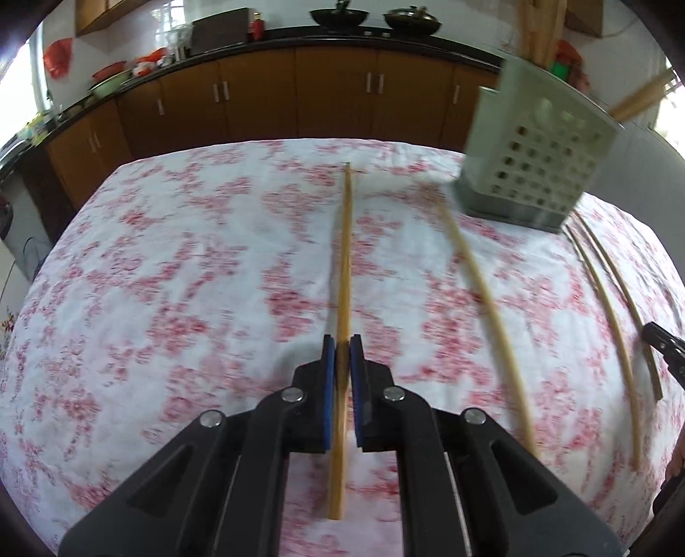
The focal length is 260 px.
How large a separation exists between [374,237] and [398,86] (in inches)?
48.09

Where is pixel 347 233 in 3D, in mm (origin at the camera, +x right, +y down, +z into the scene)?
(5, -32, 181)

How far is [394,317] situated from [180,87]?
5.063ft

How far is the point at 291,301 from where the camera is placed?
14.6 cm

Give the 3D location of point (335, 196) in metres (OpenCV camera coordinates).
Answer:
(-0.005, -0.068, 0.209)

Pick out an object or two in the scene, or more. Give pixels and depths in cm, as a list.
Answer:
- cloth (172, 278): 15.1 cm
- holder (535, 158): 14.8 cm
- cabinets (257, 98): 102.6 cm
- chopstick (343, 274): 15.8 cm

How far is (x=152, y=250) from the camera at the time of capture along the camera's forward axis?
167mm

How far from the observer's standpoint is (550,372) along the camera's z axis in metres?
0.118

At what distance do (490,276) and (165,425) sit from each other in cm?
21.9

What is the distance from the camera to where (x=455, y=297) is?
0.498 ft

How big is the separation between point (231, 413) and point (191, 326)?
0.056 m

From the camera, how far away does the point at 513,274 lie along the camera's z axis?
0.165 m

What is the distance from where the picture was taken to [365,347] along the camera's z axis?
5.15 inches

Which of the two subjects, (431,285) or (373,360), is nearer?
(373,360)

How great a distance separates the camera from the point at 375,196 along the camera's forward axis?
21.1cm

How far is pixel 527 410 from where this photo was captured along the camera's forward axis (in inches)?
4.04

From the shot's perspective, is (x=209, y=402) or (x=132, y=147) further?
(x=132, y=147)
